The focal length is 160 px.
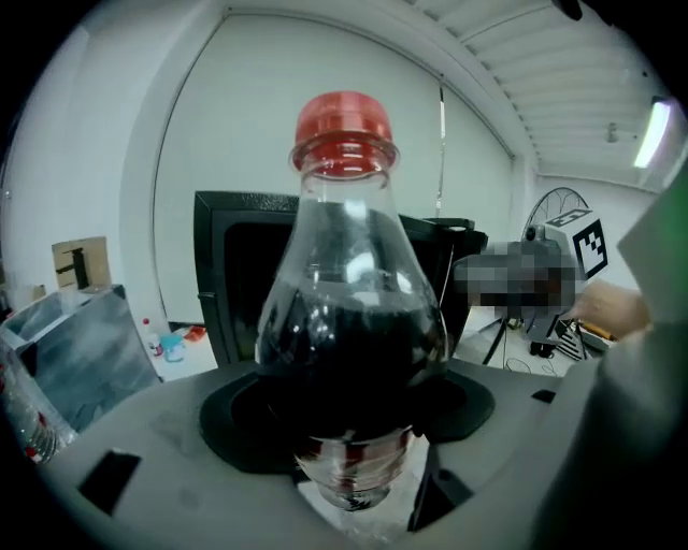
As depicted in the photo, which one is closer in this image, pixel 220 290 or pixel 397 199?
pixel 220 290

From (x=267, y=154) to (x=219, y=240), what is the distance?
74.5cm

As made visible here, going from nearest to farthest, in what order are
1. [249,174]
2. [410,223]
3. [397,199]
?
[410,223], [249,174], [397,199]

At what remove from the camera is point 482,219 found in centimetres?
134.0

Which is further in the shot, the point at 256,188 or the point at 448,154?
the point at 448,154

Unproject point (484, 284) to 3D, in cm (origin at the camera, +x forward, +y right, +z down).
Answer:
(14.7, 15.2, 1.1)

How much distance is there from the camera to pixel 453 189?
42.16 inches

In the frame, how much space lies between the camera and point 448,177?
102.1 cm

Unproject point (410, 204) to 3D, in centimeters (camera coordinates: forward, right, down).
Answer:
(95.7, 41.4, -44.6)

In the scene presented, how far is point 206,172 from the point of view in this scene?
534 millimetres

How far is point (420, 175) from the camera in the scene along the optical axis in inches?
36.45

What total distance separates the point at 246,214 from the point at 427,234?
245 mm

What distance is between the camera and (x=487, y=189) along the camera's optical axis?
1266mm

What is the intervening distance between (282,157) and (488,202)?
196.4 centimetres

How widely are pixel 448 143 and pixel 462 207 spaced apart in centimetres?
54.9

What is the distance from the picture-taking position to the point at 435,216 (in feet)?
3.514

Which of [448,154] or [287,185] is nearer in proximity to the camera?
[287,185]

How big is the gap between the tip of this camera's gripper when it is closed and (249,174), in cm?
84.9

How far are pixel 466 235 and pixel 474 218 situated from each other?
156.0 cm

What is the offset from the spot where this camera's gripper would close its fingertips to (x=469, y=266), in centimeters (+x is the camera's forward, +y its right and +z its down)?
(4.7, 13.1, -6.1)

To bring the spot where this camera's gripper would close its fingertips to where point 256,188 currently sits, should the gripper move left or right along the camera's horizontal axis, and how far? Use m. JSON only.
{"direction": "left", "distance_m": 0.423}

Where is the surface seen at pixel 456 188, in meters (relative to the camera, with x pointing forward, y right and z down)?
(1.082, 0.900, -0.696)

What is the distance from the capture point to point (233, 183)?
601mm

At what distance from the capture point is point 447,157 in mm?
965

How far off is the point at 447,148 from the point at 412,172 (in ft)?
1.587

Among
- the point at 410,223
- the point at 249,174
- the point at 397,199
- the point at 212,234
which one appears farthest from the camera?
the point at 397,199
